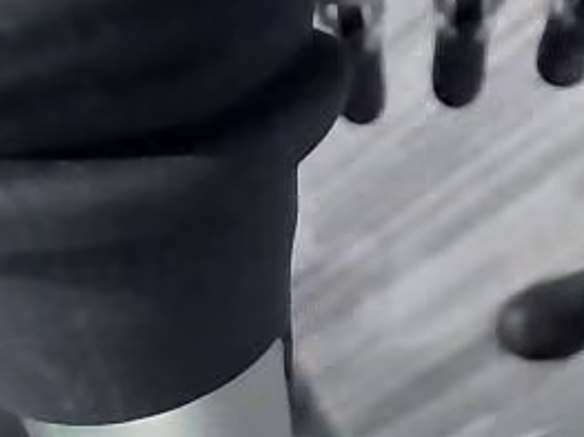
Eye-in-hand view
Query: How far is the surface at 558,69 from where the picture was taken?
Result: 7.1 inches
Query: What's the camera's distance to the surface at 456,183?
Result: 25.7 inches
Query: In this picture, how far from the camera is the surface at 183,353?
Result: 2.8 inches
Query: Is the surface at 98,158 located more distant from the camera compared to the surface at 374,145?
Result: No
Query: If you measured straight from the surface at 183,353 to the surface at 558,69 with a ruler, what would you get?
Result: 5.9 inches
Query: Between the surface at 1,116 and the surface at 478,387, what's closest to the camera?
Result: The surface at 1,116
